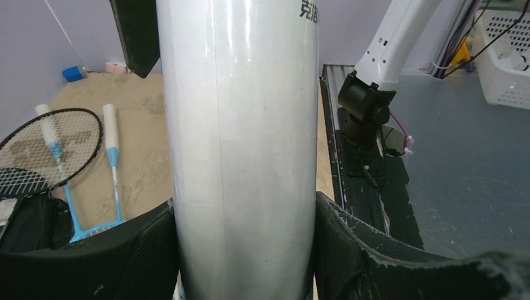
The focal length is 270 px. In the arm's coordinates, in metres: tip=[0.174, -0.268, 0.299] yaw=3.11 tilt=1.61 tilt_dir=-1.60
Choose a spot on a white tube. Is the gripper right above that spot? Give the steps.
White tube: at (240, 44)
Going straight down, the gripper lands at: (254, 197)
Gap right in the image ≈ 0.004 m
Gap up in the image ≈ -0.007 m, after correcting for the viewing angle (in raw pixels, the point is above the landing spot)
Image right, in the arm's axes = (cos(yaw), sin(yaw)) = (cos(3.11), sin(3.11)) = (-1.000, 0.032)
Image up, in the arm's axes = (-sin(yaw), cos(yaw)) = (-0.032, -1.000)
Move = gap right × image right + gap up × image up = 0.004 × (-1.000, 0.032) + (-0.007) × (-0.032, -1.000) = (-0.004, 0.007) m
New position = tip + move = (0.174, -0.268) + (-0.004, 0.007) = (0.170, -0.261) m
Length of the move = √((-0.004)² + 0.007²) = 0.008 m
Lined up (within 0.02 m)? 0.008 < 0.02, so yes
